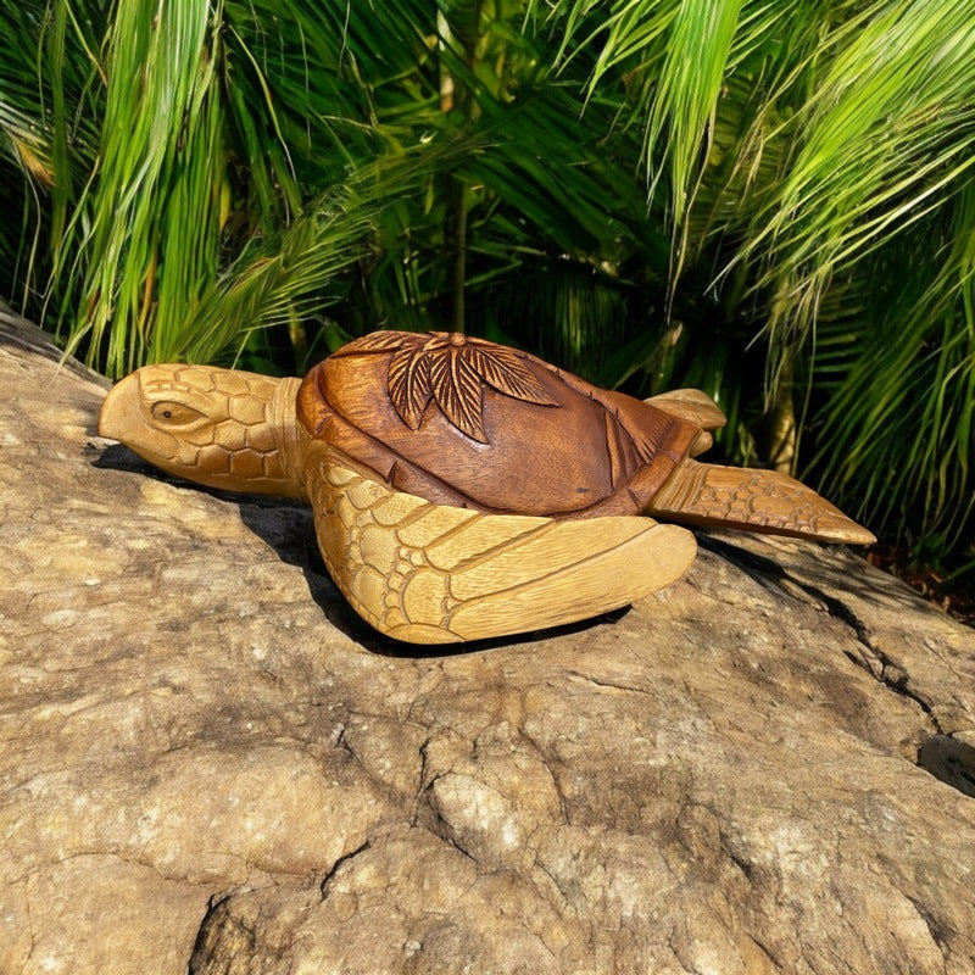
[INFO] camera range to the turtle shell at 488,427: 67.2 cm
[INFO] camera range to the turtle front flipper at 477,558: 63.5 cm
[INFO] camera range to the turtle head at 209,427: 70.8 cm
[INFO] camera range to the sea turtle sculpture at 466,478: 66.3 cm
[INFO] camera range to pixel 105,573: 65.1 cm
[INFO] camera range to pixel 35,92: 90.0 cm
